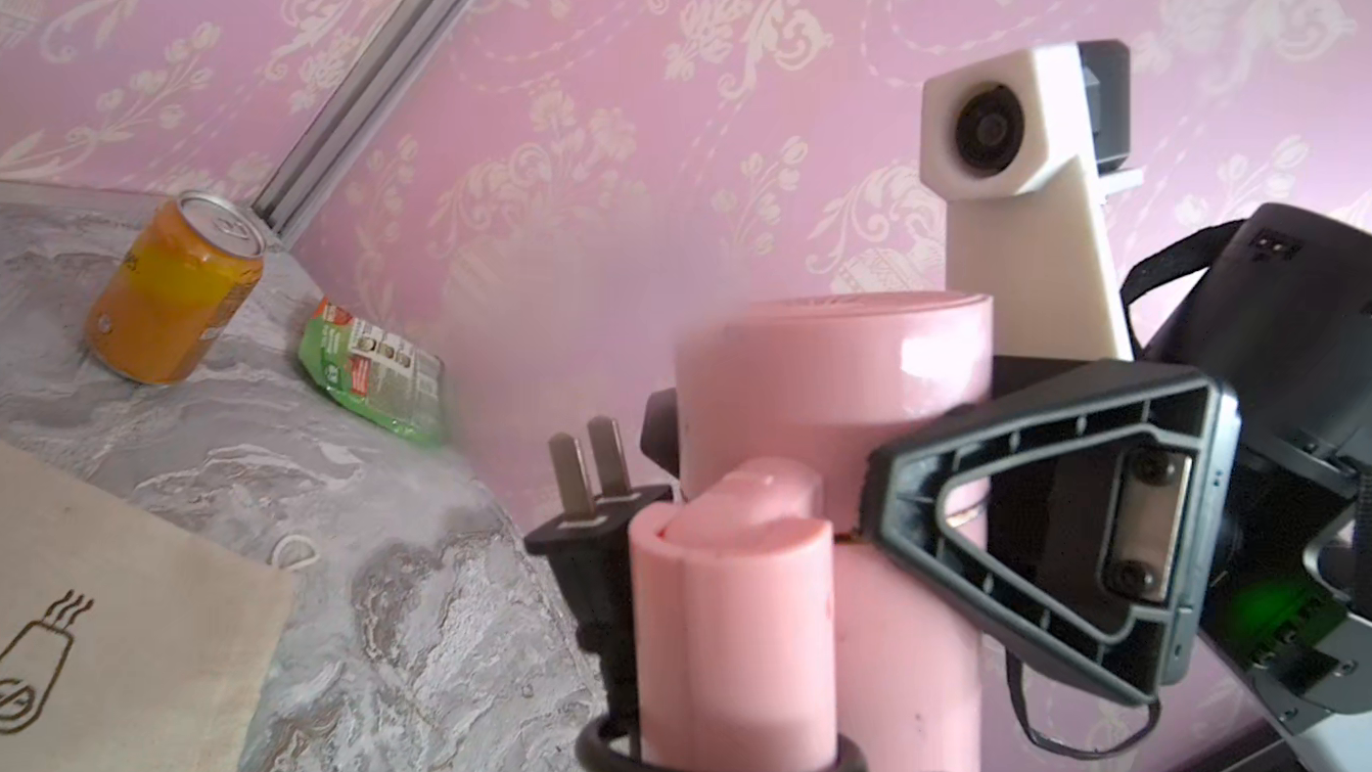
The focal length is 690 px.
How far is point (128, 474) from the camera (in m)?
0.411
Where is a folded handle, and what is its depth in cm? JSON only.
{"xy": [730, 630], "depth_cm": 9.8}
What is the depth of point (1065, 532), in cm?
14.8
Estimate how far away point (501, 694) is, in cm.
52.7
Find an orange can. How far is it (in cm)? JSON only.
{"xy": [173, 292], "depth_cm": 41.8}
